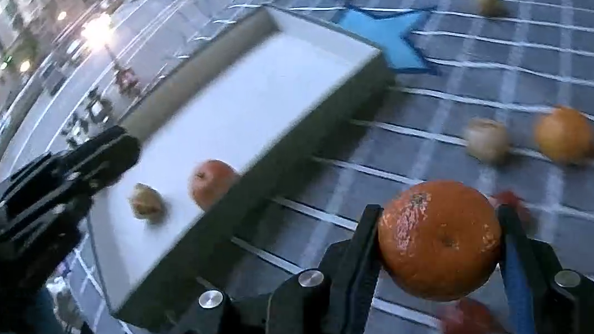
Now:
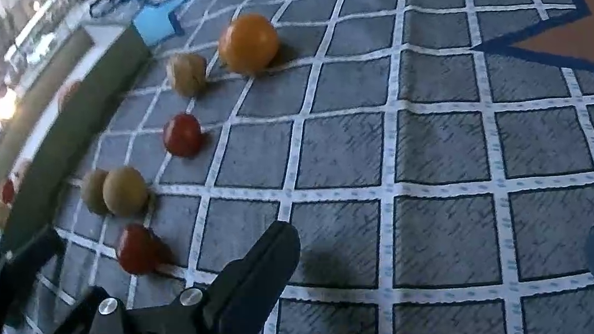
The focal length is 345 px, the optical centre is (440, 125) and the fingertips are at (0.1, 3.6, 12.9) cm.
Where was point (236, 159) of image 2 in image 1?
[566, 246]
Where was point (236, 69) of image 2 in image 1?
[548, 153]
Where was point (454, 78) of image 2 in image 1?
out of view
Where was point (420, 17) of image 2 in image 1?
out of view
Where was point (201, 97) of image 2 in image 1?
[505, 169]
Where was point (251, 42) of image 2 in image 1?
[579, 139]
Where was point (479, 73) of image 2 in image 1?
out of view
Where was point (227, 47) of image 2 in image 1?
[555, 135]
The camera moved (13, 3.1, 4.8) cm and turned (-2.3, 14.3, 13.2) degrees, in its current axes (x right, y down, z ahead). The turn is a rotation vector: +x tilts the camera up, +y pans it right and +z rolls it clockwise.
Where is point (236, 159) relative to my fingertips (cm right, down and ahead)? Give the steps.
Same point in image 1: (566, 246)
Lens distortion: too large to triangulate
Depth by eye ≈ 13.9 cm
Right of the camera ≈ -9.4 cm
Down from the camera ≈ 1.6 cm
From the fingertips = (right, down, depth) − fingertips = (-9.4, 1.6, 13.9) − (0.1, 3.6, 12.9) = (-9.5, -2.0, 1.0) cm
Would the fingertips close on that exact spot? no
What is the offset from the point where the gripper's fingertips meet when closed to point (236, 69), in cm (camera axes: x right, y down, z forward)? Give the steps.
Same point in image 1: (548, 153)
Lens distortion: too large to triangulate
Depth by eye ≈ 16.2 cm
Right of the camera ≈ -11.0 cm
Down from the camera ≈ -3.0 cm
From the fingertips = (right, down, depth) − fingertips = (-11.0, -3.0, 16.2) − (0.1, 3.6, 12.9) = (-11.1, -6.6, 3.3) cm
Would the fingertips close on that exact spot? no
